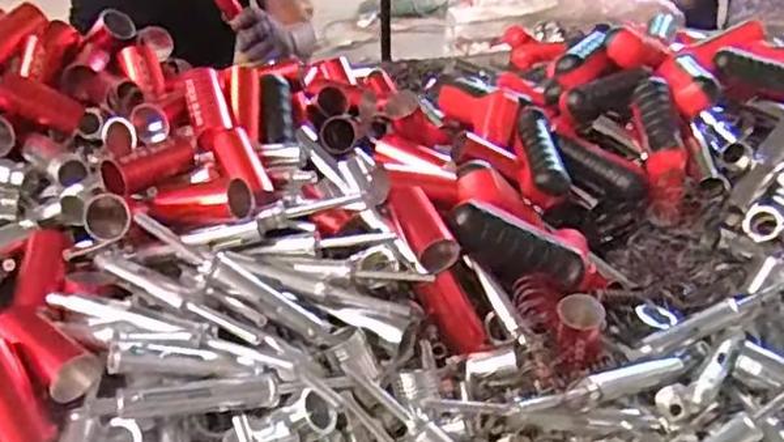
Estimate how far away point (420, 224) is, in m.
0.517
